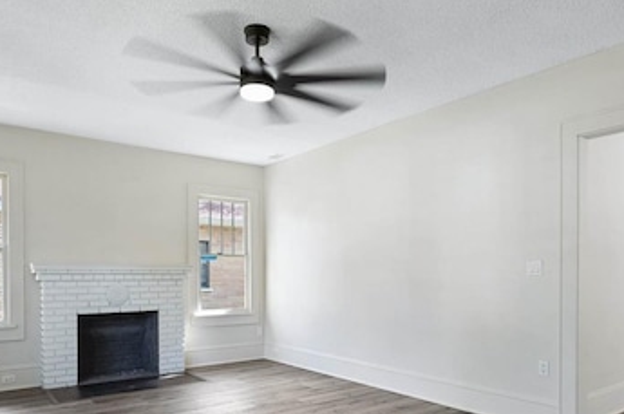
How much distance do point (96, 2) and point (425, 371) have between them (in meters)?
3.83

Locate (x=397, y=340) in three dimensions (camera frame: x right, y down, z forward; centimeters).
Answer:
(85, 135, 488)

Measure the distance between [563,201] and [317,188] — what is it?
117 inches

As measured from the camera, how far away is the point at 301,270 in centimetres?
622

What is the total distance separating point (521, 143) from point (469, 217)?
0.72 m

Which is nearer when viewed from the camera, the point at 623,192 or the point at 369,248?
the point at 623,192

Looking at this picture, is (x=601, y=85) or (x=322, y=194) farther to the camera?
(x=322, y=194)

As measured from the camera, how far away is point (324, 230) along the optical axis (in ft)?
19.4

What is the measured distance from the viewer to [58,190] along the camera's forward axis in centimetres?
542

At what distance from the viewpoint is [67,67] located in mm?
3808

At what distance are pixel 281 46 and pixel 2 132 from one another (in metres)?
3.46

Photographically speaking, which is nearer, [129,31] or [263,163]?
[129,31]

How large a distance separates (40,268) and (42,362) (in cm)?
98

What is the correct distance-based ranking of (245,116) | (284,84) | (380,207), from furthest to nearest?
(380,207)
(245,116)
(284,84)

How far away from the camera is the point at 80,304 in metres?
5.26

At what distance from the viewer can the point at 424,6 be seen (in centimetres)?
302

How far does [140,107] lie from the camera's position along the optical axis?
15.3ft

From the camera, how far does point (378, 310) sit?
5125 mm

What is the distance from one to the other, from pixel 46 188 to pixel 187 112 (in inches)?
76.4

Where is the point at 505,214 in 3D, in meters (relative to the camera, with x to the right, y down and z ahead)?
(1.56, 0.08, 4.09)

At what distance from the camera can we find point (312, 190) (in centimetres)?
617

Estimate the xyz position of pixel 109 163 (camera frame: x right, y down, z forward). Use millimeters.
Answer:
(-2302, -458, 5783)

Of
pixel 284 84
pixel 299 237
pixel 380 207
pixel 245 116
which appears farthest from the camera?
pixel 299 237
